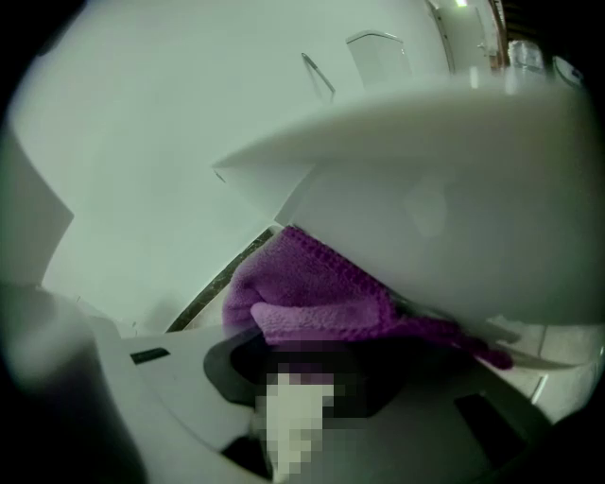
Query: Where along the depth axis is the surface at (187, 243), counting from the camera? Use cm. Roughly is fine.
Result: 60
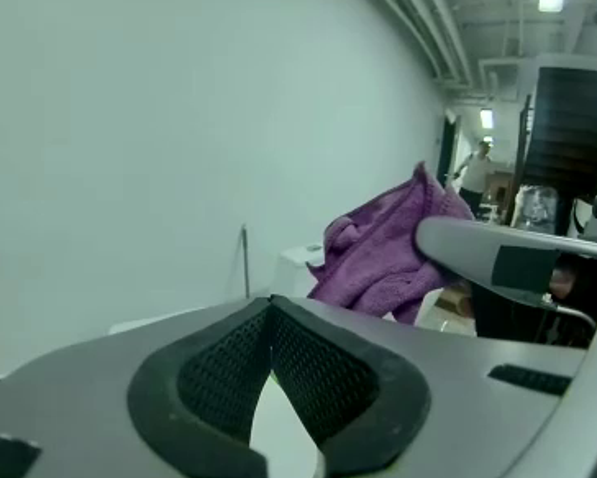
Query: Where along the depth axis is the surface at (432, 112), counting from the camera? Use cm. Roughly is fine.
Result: 295
